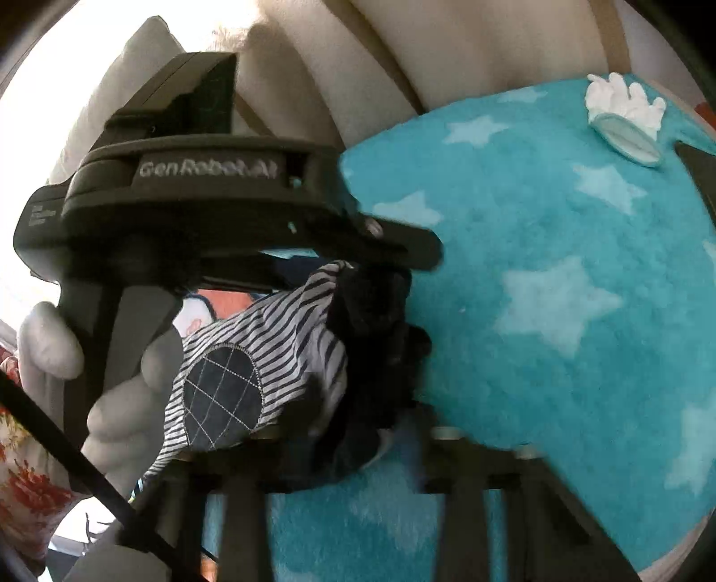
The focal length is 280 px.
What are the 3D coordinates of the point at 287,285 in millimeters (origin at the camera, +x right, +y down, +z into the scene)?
(-38, -12, 153)

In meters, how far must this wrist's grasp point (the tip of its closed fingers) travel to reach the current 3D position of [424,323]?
0.05

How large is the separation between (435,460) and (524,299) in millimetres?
90

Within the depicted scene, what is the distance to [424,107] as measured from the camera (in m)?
0.24

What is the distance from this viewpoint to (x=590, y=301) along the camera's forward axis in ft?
0.31

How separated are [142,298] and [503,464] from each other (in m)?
0.12

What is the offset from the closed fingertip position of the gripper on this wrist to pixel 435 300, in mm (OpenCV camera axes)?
(42, -40, 13)

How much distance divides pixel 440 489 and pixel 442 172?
0.20 m

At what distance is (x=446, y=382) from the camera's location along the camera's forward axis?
0.391 feet

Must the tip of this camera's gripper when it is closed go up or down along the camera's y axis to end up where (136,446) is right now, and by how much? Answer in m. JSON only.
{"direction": "down", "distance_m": 0.018}

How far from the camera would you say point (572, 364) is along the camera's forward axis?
9.0 cm

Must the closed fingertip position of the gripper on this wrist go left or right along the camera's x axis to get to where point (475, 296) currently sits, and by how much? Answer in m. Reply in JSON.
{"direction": "right", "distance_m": 0.061}

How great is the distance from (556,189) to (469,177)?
0.07 meters

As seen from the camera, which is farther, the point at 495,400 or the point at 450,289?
the point at 450,289

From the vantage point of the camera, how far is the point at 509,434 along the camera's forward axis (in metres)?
0.09

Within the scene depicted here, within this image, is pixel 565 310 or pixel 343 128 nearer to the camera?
pixel 565 310

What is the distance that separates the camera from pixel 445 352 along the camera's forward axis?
12.6cm

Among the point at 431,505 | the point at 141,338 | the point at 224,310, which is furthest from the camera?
the point at 224,310

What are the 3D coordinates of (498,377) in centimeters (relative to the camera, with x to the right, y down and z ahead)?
(6.4, 3.1, 10.7)

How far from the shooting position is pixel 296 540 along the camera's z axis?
115mm

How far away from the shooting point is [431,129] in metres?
0.22

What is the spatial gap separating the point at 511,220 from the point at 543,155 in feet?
0.24

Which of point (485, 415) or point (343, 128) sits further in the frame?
point (343, 128)

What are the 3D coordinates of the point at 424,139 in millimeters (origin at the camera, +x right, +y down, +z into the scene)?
(66, -155, 213)

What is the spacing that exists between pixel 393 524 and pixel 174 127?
189mm

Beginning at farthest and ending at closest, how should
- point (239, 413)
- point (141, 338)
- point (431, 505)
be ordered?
point (239, 413) → point (431, 505) → point (141, 338)

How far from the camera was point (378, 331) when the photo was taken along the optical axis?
4.07 inches
